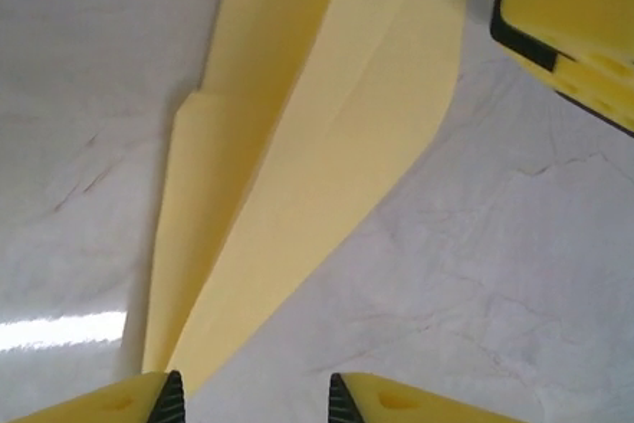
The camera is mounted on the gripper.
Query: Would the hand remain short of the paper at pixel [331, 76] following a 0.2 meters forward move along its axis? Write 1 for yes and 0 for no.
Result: 0
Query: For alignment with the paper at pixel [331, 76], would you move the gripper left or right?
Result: Right
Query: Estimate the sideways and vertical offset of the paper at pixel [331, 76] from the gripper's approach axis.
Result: Right by 0.025 meters, then up by 0.026 meters
